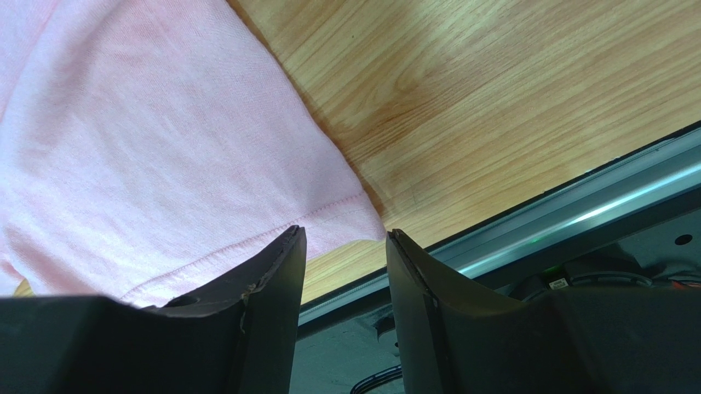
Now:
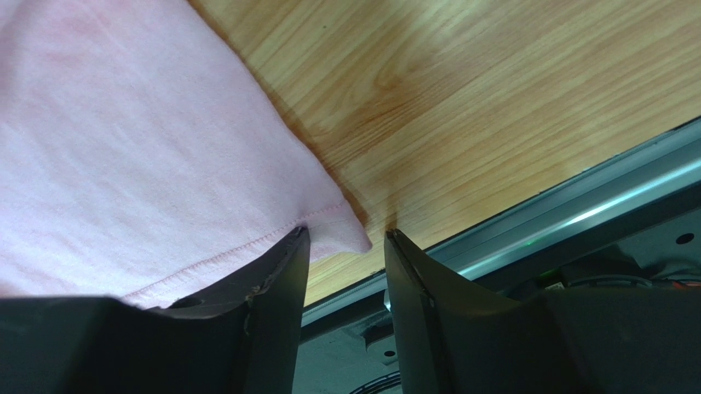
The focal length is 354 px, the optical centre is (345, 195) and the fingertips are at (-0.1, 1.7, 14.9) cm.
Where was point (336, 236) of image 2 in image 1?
[354, 225]
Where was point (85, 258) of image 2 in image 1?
[127, 239]
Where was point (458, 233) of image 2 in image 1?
[467, 229]
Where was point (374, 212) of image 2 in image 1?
[390, 205]
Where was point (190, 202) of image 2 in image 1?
[224, 189]
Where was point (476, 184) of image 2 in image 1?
[485, 181]
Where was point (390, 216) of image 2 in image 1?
[405, 209]
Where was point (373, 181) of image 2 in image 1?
[391, 176]
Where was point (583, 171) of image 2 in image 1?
[586, 172]
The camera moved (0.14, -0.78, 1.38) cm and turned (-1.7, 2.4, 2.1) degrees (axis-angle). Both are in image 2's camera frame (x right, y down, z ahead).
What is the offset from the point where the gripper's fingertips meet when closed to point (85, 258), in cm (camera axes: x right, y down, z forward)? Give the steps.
Match in image 1: (127, 239)
Lens distortion: small
Without the rotation = (127, 239) rotated by (1.7, -2.4, -2.1) degrees = (108, 238)
Shift in x = 108 − 85 = 23 px
Pixels from centre = 108 − 345 = -237 px
Depth = (focal length × move right − pixels from centre × move ahead) ÷ shift = (354 × 0.14 − (-237) × 1.38) ÷ 23 = (49.56 − (-327.06)) ÷ 23 = 376.62 ÷ 23 = 16.4 cm
Right of the camera ≈ -12.2 cm
Down from the camera ≈ 2.9 cm
From the fingertips = (right, down, depth) − fingertips = (-12.2, 2.9, 16.4) − (-0.1, 1.7, 14.9) = (-12.1, 1.2, 1.5) cm
Between the fingers? no
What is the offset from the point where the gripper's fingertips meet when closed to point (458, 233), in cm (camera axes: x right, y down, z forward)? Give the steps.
Match in image 1: (467, 229)
Lens distortion: small
Without the rotation = (467, 229) rotated by (1.7, -2.4, -2.1) degrees = (451, 214)
Shift in y = 214 − 233 = -19 px
Pixels from centre = 214 − 195 = 19 px
Depth = (focal length × move down − pixels from centre × move ahead) ÷ shift = (354 × (-0.78) − 19 × 1.38) ÷ (-19) = (-276.12 − 26.22) ÷ (-19) = -302.34 ÷ (-19) = 15.9 cm
Right of the camera = (x − centre x) × depth ÷ focal length = (458 − 345) × 15.9 ÷ 354 = 5.1 cm
Down from the camera = (y − centre y) × depth ÷ focal length = (233 − 195) × 15.9 ÷ 354 = 1.7 cm
From the fingertips = (right, down, depth) − fingertips = (5.1, 1.7, 15.9) − (-0.1, 1.7, 14.9) = (5.2, 0.0, 1.0) cm
Between the fingers? no
